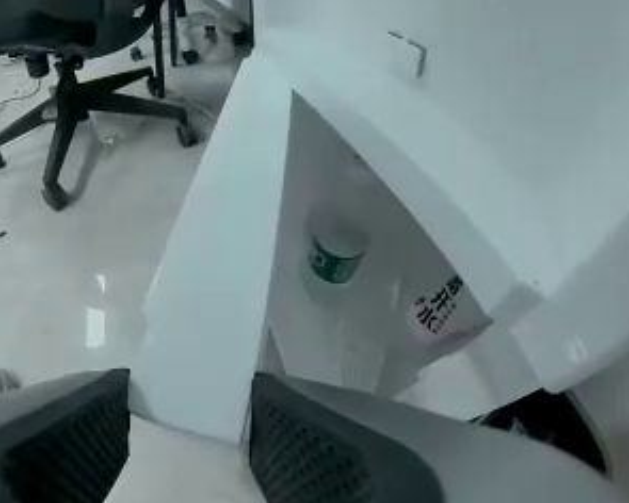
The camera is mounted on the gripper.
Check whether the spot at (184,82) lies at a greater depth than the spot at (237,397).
Yep.

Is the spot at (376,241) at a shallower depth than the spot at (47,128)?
Yep.

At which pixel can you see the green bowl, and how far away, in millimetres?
No green bowl visible.

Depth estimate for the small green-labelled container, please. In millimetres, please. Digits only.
385

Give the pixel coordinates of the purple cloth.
No purple cloth in this image.

